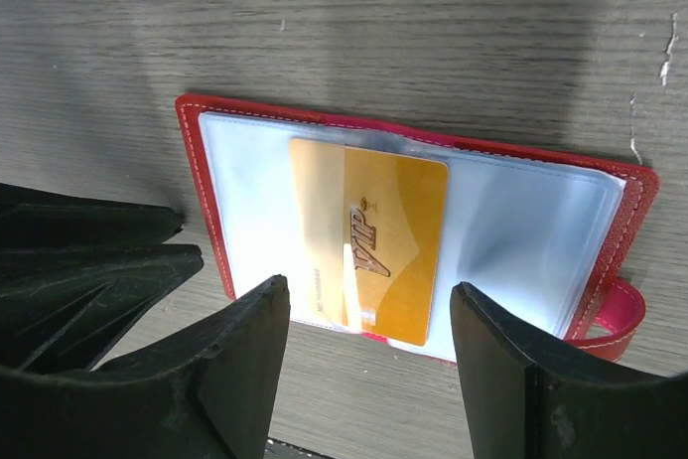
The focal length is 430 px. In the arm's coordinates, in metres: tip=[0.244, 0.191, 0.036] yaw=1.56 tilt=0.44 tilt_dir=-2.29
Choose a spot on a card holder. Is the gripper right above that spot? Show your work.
Card holder: at (546, 209)
Going straight down, the gripper lands at: (383, 263)
Gap right in the picture ≈ 0.052 m
Gap up in the picture ≈ 0.033 m
Picture right, in the arm's axes = (cos(yaw), sin(yaw)) = (cos(1.56), sin(1.56)) = (0.011, 1.000)
Picture up, in the arm's axes = (-sin(yaw), cos(yaw)) = (-1.000, 0.011)
Move = gap right * picture right + gap up * picture up = 0.052 * (0.011, 1.000) + 0.033 * (-1.000, 0.011) = (-0.032, 0.052) m
Goal = tip + move = (0.244, 0.191) + (-0.032, 0.052) = (0.212, 0.243) m
Length of the move = sqrt((-0.032)^2 + 0.052^2) = 0.061 m
Lined up (within 0.02 m)? 0.061 >= 0.02, so no
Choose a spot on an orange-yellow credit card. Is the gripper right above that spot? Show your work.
Orange-yellow credit card: at (370, 194)
Going straight down, the gripper lands at: (383, 263)
Gap right in the picture ≈ -0.004 m
Gap up in the picture ≈ 0.029 m
Picture right, in the arm's axes = (cos(yaw), sin(yaw)) = (cos(1.56), sin(1.56)) = (0.011, 1.000)
Picture up, in the arm's axes = (-sin(yaw), cos(yaw)) = (-1.000, 0.011)
Move = gap right * picture right + gap up * picture up = -0.004 * (0.011, 1.000) + 0.029 * (-1.000, 0.011) = (-0.029, -0.004) m
Goal = tip + move = (0.244, 0.191) + (-0.029, -0.004) = (0.215, 0.187) m
Length of the move = sqrt((-0.029)^2 + (-0.004)^2) = 0.029 m
Lined up (within 0.02 m)? 0.029 >= 0.02, so no
